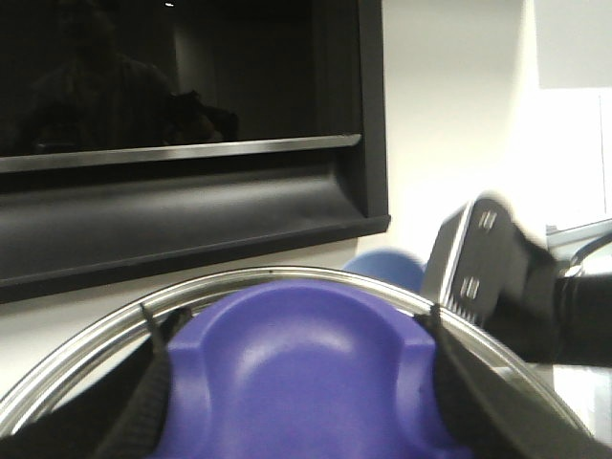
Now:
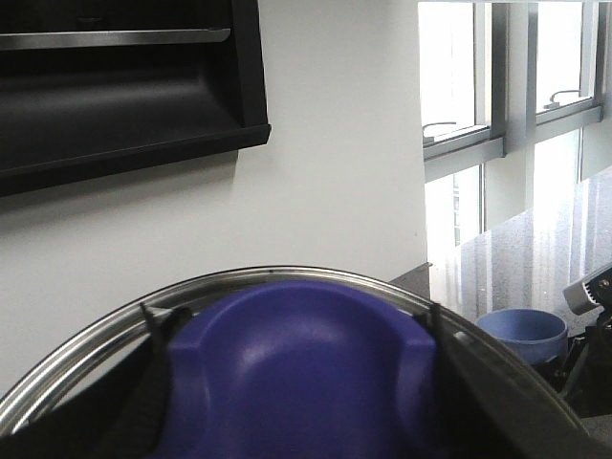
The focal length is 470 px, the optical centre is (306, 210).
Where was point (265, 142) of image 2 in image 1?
[384, 230]
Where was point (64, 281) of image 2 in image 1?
hidden
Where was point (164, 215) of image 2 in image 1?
hidden
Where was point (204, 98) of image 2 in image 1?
[333, 192]
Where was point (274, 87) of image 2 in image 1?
[395, 181]
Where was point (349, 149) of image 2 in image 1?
hidden
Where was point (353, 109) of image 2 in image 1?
[470, 200]
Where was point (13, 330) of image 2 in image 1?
hidden
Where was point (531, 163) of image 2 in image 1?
out of view
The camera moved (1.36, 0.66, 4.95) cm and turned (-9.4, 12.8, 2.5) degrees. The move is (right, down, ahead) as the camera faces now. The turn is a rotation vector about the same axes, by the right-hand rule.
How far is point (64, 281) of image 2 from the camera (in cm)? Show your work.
Match in image 1: hidden, so can't triangulate
Estimated depth ≈ 50.2 cm
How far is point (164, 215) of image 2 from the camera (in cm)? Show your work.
Match in image 1: hidden, so can't triangulate
Estimated depth ≈ 55.9 cm
